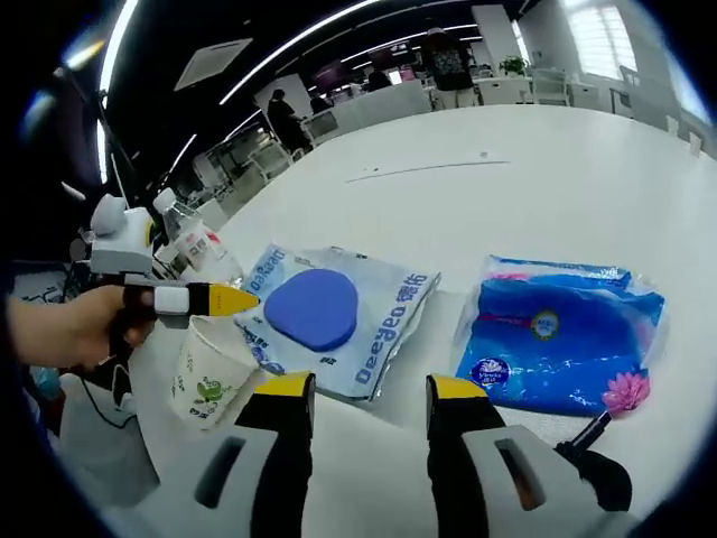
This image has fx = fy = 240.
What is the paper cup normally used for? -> It is normally used for holding drinks.
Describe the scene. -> A white table in an office holds two packets, a smooth blue object, a patterned paper cup, a clear bottle and a pink flower-shaped item. A hand on the left holds a gripper with yellow tips, and another pair of yellow-tipped jaws is at the bottom. People, desks and chairs are in the background.
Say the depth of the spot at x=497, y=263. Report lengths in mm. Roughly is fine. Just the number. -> 167
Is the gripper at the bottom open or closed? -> It is open, with a clear gap between its jaws.
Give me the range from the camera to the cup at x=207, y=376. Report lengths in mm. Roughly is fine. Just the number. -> 142
